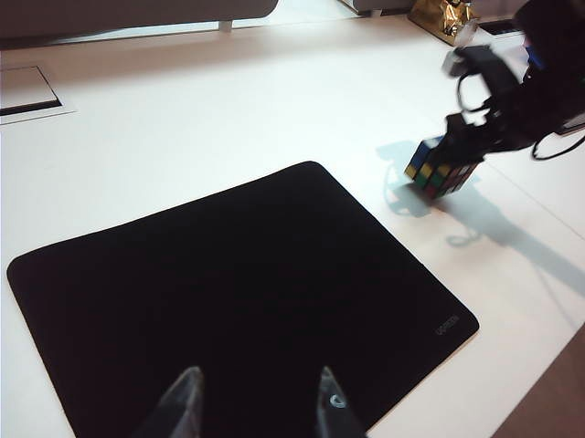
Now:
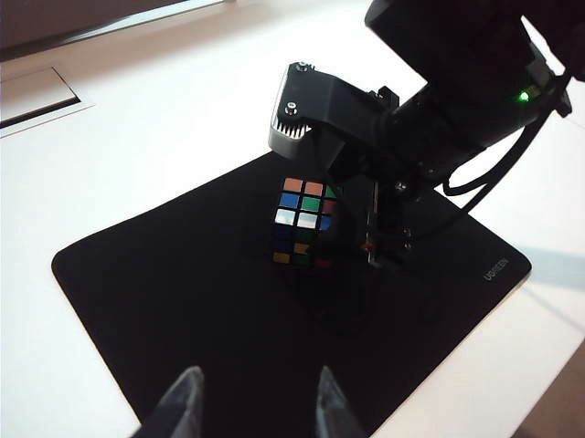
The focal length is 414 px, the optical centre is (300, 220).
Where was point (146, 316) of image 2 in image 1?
[102, 335]
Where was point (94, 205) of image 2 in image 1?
[61, 214]
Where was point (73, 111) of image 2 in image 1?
[53, 114]
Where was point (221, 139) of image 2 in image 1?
[201, 163]
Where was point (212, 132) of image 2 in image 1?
[192, 156]
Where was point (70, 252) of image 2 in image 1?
[30, 259]
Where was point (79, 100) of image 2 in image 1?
[60, 104]
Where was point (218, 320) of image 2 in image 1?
[176, 348]
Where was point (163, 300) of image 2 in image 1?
[121, 321]
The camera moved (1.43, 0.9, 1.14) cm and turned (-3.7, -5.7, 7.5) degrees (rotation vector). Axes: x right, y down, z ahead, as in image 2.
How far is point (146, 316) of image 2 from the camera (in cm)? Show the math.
Match in image 1: (102, 335)
Lens distortion: small
With the camera's turn undone = (102, 335) rotated by (3.7, 5.7, -7.5) degrees = (167, 324)
Disparity in x = 167 - 146 = 21 px
Pixels from centre = 167 - 300 = -133 px
Depth = (focal length * move right - pixels from centre * move ahead) / disparity = (414 * 1.43 - (-133) * 1.14) / 21 = (592.02 - (-151.62)) / 21 = 743.64 / 21 = 35.4 cm
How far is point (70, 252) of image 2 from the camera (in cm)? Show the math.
Match in image 1: (30, 259)
Lens distortion: small
With the camera's turn undone = (30, 259) rotated by (3.7, 5.7, -7.5) degrees = (92, 261)
Disparity in x = 92 - 70 = 22 px
Pixels from centre = 92 - 300 = -208 px
Depth = (focal length * move right - pixels from centre * move ahead) / disparity = (414 * 1.43 - (-208) * 1.14) / 22 = (592.02 - (-237.12)) / 22 = 829.14 / 22 = 37.7 cm
